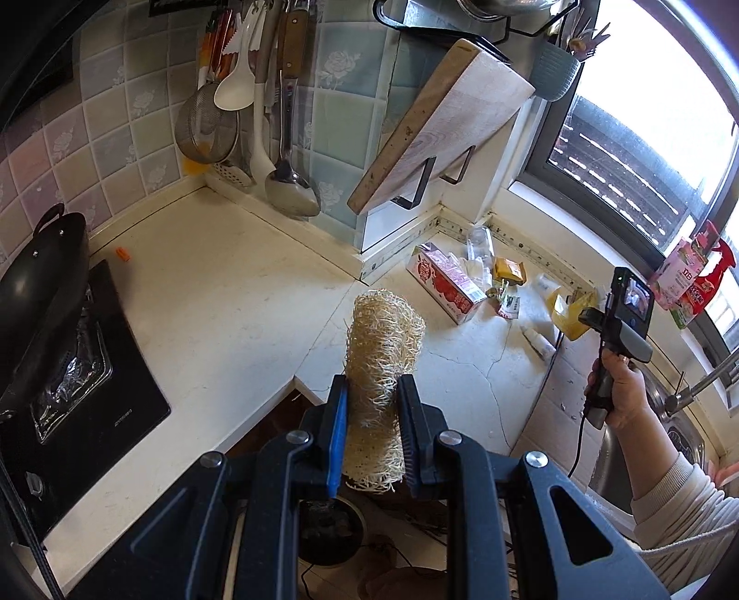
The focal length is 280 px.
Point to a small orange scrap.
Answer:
[121, 253]

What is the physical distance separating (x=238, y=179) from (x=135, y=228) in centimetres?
29.6

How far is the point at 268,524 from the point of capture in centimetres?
4.4

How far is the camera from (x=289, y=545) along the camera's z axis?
4.2cm

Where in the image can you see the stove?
(69, 402)

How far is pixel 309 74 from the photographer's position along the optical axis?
10.44 inches

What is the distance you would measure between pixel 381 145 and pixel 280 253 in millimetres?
262

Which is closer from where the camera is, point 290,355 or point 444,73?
point 444,73

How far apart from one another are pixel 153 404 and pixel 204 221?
1.290 ft

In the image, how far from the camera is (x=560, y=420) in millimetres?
333

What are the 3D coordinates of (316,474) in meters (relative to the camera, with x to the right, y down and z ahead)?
(-0.014, 0.044, 0.067)

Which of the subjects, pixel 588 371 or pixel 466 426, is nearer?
pixel 466 426

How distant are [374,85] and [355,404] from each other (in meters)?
0.318

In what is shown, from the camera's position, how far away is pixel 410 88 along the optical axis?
0.795 feet

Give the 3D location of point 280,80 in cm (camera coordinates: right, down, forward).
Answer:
(-11.3, -30.1, 26.3)

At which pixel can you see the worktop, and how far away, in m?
(222, 296), 0.399 m

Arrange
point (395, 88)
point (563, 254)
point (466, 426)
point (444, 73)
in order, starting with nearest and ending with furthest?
1. point (444, 73)
2. point (395, 88)
3. point (466, 426)
4. point (563, 254)

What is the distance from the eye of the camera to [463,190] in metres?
0.525

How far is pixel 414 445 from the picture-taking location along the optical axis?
77mm

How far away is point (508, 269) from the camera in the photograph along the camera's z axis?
1.618 ft

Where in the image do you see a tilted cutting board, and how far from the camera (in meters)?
(444, 125), 0.225 meters
